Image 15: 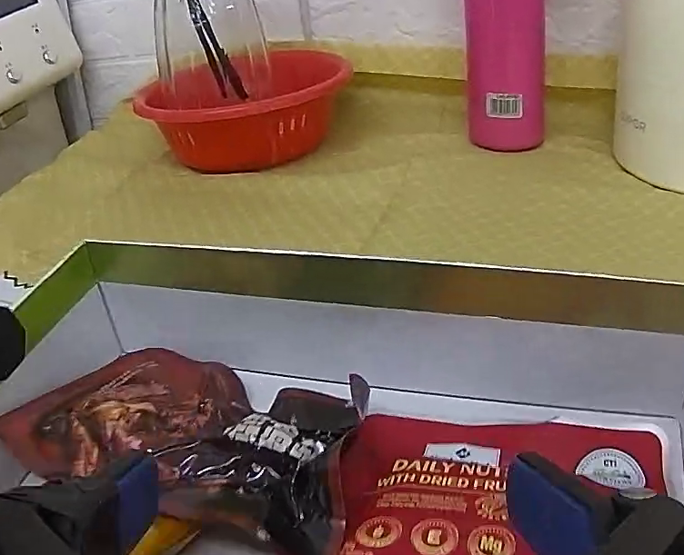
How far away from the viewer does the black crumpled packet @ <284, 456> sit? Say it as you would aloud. twenty-three centimetres
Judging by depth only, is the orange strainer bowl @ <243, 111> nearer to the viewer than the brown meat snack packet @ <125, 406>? no
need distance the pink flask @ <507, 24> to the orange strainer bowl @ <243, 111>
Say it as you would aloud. twenty-one centimetres
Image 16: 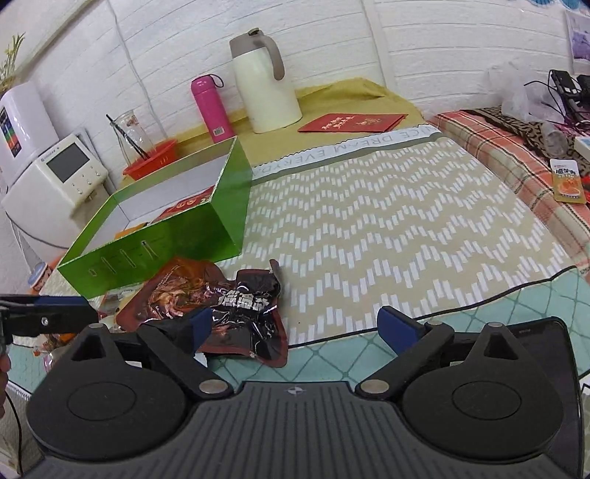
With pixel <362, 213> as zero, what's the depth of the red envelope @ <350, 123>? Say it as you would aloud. twenty-two centimetres
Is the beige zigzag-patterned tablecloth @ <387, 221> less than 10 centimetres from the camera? no
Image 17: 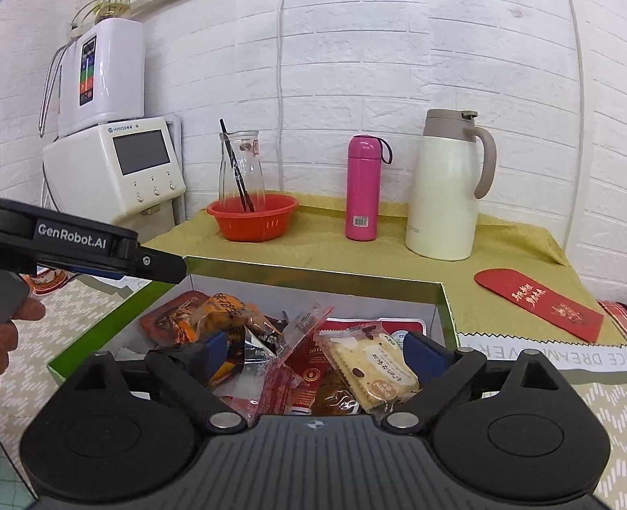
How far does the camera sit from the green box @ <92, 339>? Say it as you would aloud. nineteen centimetres
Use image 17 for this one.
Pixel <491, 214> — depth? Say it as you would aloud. fifty-four centimetres
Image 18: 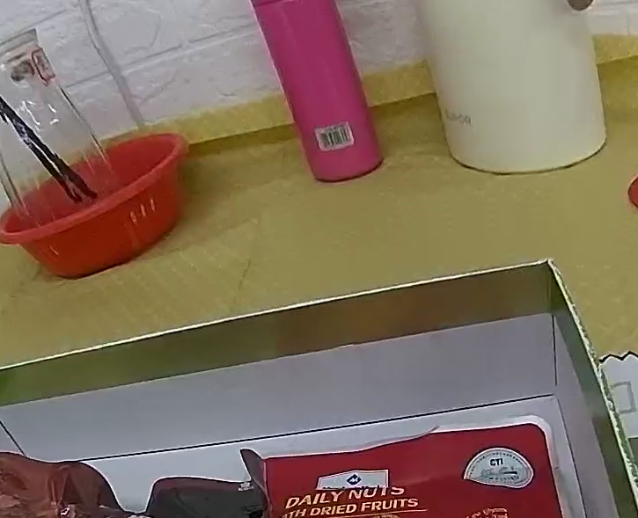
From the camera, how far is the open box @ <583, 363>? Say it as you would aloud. twenty centimetres
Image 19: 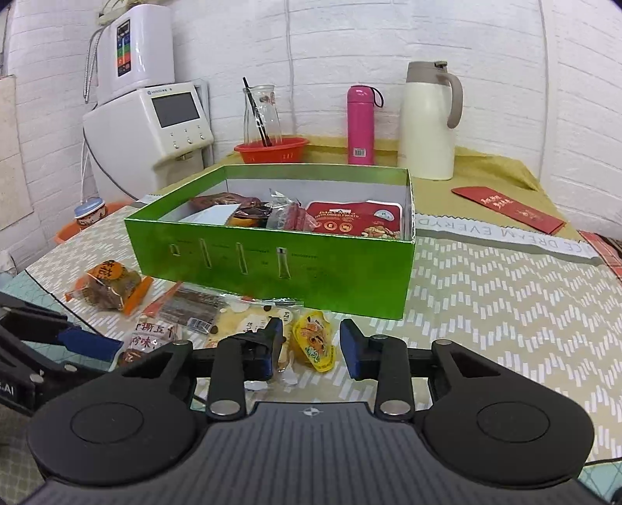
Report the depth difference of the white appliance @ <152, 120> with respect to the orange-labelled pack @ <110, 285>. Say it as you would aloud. forty centimetres
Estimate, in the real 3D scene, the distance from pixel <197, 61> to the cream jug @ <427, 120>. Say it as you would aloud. seventy-three centimetres
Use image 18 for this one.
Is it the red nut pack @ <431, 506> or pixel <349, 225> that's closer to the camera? the red nut pack @ <431, 506>
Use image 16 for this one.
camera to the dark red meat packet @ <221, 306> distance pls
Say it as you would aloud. twenty centimetres
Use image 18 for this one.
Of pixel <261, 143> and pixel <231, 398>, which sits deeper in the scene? pixel <261, 143>
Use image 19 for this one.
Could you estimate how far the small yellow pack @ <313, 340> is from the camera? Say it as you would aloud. eighteen centimetres
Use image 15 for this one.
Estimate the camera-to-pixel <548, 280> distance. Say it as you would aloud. twenty-four centimetres
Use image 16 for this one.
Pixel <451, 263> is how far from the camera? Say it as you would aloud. nineteen centimetres
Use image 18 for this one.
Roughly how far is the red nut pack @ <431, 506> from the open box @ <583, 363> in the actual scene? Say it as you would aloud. seven centimetres
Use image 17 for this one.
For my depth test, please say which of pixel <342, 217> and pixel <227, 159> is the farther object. pixel <342, 217>
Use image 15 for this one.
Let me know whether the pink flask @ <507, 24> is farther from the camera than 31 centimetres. yes
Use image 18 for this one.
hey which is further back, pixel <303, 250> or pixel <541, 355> pixel <303, 250>
